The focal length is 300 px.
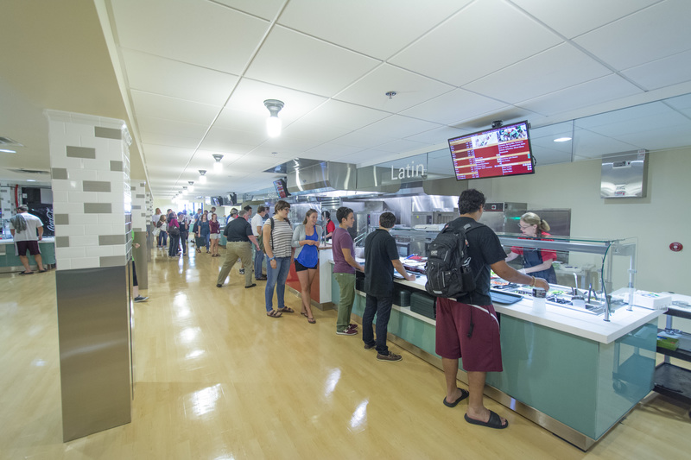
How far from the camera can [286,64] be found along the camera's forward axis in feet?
7.52

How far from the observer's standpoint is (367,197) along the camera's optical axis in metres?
7.69

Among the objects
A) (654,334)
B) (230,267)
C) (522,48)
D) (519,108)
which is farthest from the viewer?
(230,267)

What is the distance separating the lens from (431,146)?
5074 mm

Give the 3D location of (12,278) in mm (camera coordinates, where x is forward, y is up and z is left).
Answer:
(7211, -1157, 7964)

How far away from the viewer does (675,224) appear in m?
4.40

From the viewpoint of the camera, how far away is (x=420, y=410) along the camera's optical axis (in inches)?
98.3

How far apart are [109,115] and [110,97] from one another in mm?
350

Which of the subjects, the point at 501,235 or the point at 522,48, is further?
the point at 501,235

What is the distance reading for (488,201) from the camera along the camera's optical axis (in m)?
6.75

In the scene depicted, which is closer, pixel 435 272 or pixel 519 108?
pixel 435 272

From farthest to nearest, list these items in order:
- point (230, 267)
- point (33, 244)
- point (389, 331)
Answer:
point (33, 244) → point (230, 267) → point (389, 331)

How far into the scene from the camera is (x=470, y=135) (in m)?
3.63

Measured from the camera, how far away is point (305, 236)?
4.36m

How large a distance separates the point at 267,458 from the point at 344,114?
3.24 meters

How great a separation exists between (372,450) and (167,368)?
2.30 metres

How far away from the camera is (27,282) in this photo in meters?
6.77

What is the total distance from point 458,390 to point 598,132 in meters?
3.69

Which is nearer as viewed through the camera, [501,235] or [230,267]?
[501,235]

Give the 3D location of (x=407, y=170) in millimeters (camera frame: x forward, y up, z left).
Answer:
(5668, 1120, -1161)

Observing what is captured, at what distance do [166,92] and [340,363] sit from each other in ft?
10.5

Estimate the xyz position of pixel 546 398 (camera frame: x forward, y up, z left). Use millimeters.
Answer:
(2262, -1264, -1507)

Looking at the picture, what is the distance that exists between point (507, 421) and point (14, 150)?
22.7ft
